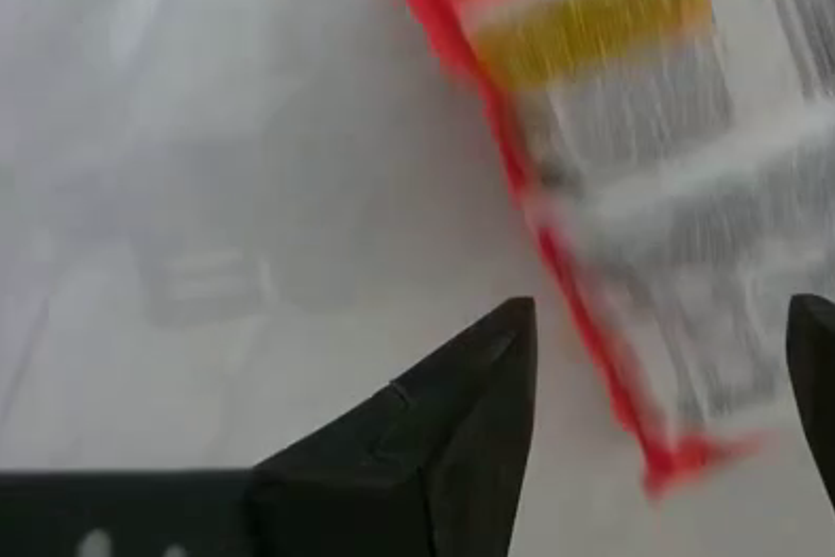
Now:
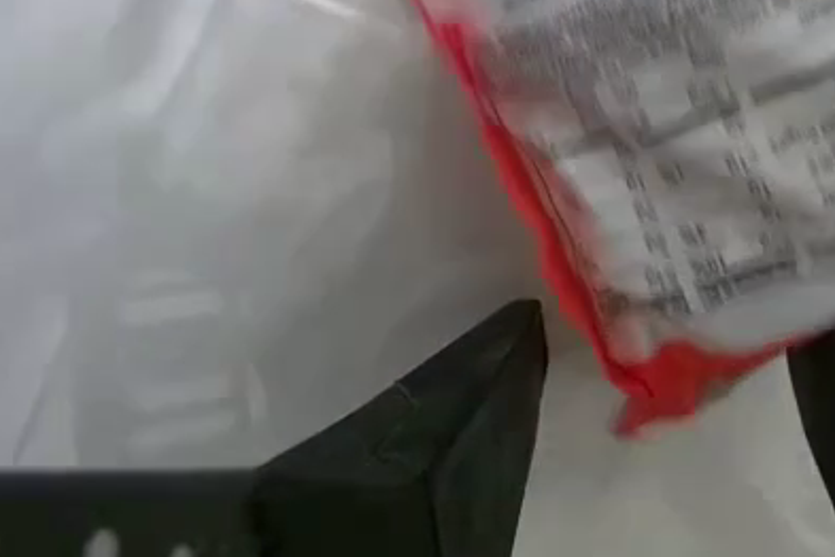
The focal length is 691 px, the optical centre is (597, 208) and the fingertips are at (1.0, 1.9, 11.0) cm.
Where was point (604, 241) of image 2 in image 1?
[649, 375]
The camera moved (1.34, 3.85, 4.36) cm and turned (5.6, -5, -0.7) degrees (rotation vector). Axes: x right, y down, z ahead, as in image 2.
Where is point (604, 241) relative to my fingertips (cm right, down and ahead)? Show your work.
In image 1: (649, 375)
Lens distortion: small
Corrected for the turn = (649, 375) rotated by (-5.6, 5, 0.7) degrees = (710, 452)
Parallax in y = 452 - 241 = 211 px
Pixels from centre = 452 - 208 = 244 px
Depth = (focal length * move down - pixels from centre * move ahead) / parallax = (691 * 3.85 - 244 * 4.36) / 211 = (2660.35 - 1063.84) / 211 = 1596.51 / 211 = 7.6 cm
Right of the camera = (x - centre x) * depth / focal length = (604 - 597) * 7.6 / 691 = 0.1 cm
Down from the camera = (y - centre y) * depth / focal length = (241 - 208) * 7.6 / 691 = 0.4 cm
From the fingertips = (right, down, depth) - fingertips = (0.1, 0.4, 7.6) - (1.0, 1.9, 11.0) = (-0.9, -1.5, -3.4) cm
Between the fingers? no
